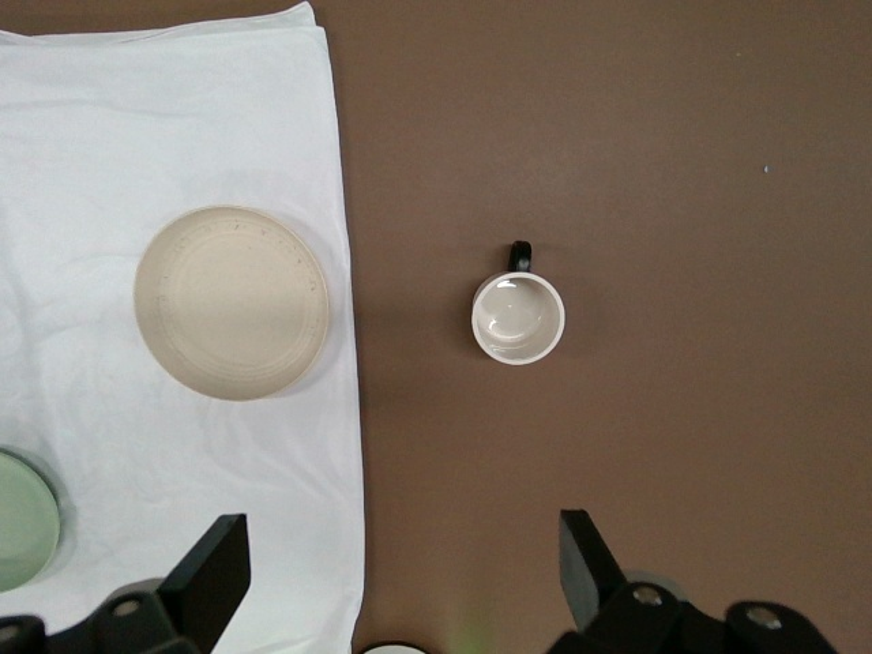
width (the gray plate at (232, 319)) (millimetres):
227
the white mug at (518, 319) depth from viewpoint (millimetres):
623
